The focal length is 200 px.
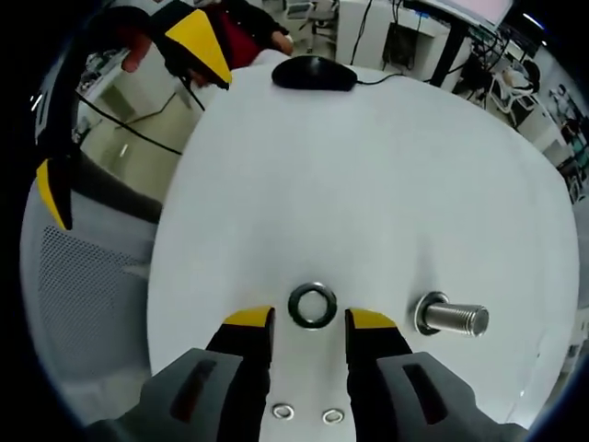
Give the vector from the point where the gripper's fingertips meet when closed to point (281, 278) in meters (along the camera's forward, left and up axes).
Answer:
(0.016, 0.019, 0.022)

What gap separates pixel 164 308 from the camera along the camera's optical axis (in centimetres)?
13.7

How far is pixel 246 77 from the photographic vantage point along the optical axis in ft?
0.75

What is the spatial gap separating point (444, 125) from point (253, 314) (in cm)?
29.5

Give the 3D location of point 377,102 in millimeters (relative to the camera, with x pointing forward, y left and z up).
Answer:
(195, -95, 152)

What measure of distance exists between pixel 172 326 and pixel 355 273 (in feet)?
0.55

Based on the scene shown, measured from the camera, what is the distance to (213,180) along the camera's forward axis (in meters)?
0.17

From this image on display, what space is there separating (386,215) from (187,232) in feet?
0.58

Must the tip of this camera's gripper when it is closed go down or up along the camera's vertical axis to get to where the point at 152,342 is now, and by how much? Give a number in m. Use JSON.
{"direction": "down", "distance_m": 0.055}

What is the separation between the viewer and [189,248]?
0.15m

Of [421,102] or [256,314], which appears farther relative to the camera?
[421,102]

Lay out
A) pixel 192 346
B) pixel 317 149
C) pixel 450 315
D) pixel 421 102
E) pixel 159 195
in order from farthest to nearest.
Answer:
pixel 159 195 > pixel 421 102 > pixel 317 149 > pixel 192 346 > pixel 450 315

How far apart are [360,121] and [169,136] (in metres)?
1.71

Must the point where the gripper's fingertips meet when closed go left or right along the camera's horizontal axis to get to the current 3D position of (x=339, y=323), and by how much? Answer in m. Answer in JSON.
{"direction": "right", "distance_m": 0.024}

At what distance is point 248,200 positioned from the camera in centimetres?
16.3

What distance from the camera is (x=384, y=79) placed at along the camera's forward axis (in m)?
0.21

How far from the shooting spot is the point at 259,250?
149 mm

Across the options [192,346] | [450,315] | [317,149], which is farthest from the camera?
[317,149]

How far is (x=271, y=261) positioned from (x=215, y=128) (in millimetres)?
169

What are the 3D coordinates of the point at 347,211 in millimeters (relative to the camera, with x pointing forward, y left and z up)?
(155, -37, 11)

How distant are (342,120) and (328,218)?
11.5 centimetres

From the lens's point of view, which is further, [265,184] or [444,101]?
[444,101]

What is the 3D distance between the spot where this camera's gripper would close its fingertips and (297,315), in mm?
9

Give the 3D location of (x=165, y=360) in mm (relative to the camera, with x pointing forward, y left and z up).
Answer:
(120, 132, -132)

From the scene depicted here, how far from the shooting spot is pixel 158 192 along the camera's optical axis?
1084mm

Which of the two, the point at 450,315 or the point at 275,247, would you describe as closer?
the point at 450,315

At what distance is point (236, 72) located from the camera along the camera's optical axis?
237mm
